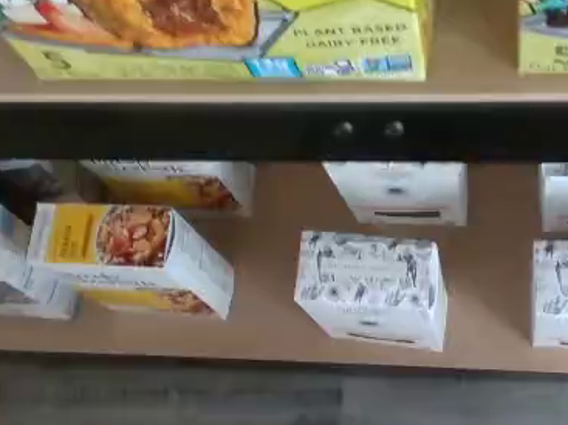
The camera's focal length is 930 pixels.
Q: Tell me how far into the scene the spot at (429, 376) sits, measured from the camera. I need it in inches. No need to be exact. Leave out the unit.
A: 40
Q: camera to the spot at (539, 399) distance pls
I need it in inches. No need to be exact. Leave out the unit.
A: 39
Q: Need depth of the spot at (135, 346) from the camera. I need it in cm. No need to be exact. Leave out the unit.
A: 105
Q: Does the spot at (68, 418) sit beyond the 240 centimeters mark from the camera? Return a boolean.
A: false
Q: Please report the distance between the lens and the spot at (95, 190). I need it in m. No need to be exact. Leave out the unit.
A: 1.05
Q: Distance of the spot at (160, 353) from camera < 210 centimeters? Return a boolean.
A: true
